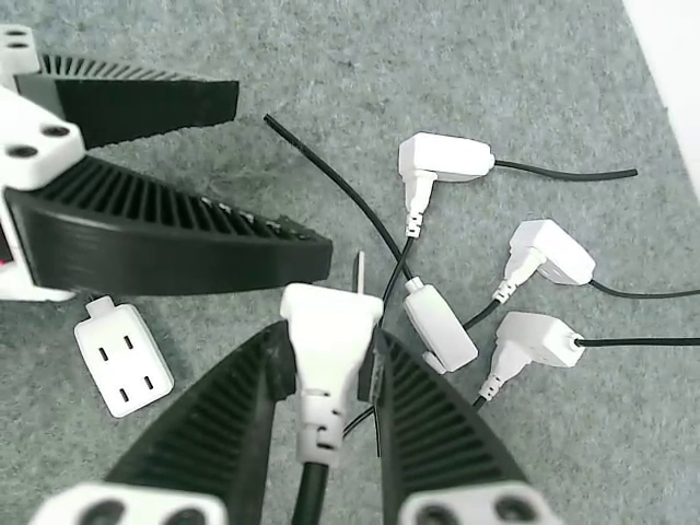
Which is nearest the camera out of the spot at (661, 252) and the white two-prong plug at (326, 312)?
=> white two-prong plug at (326, 312)
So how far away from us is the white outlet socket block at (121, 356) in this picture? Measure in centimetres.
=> 24.0
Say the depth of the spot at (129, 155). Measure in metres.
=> 0.262
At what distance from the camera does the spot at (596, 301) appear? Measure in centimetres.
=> 35.0
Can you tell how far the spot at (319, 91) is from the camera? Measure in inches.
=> 11.5
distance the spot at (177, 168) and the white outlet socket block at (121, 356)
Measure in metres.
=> 0.102
